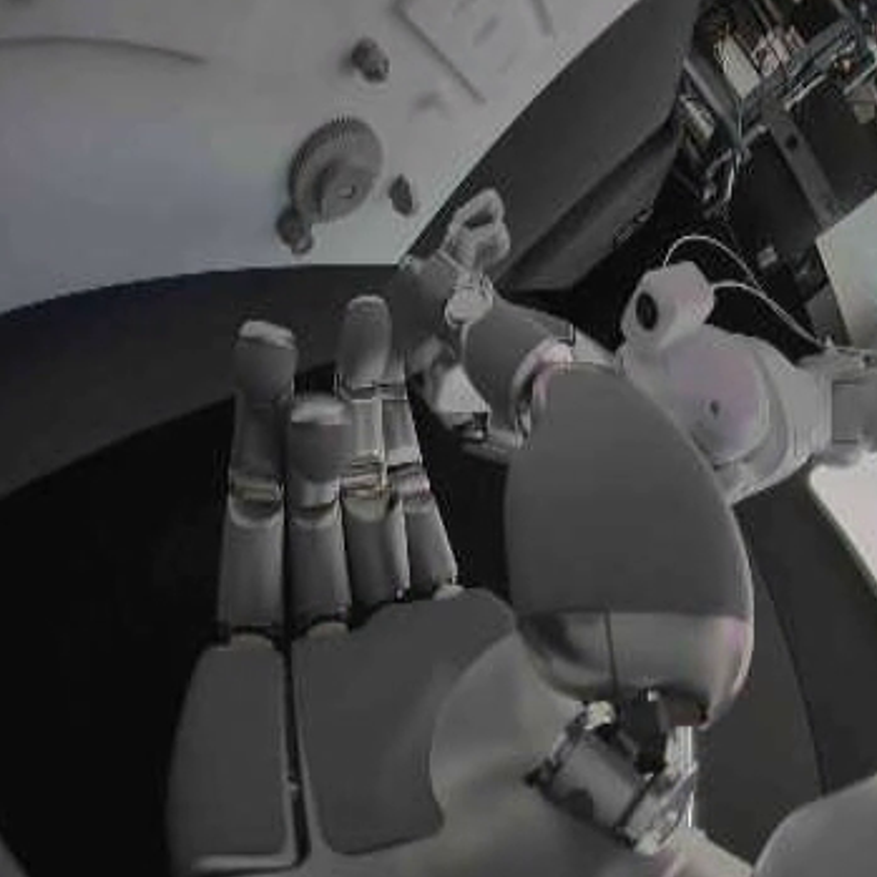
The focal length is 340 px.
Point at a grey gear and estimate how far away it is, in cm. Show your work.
Location: (330, 174)
Opposite edges: (297, 207), (373, 131)
Apparent size = sqrt((373 - 297)**2 + (207 - 131)**2) = 107 px
Actual size ~ 5.7 cm
Distance from the camera = focal length * actual size / apparent size = 340 * 5.7 / 107 = 18.1 cm
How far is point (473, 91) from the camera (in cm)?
19.7
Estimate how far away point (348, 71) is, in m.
0.13
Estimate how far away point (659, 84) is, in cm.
35.0
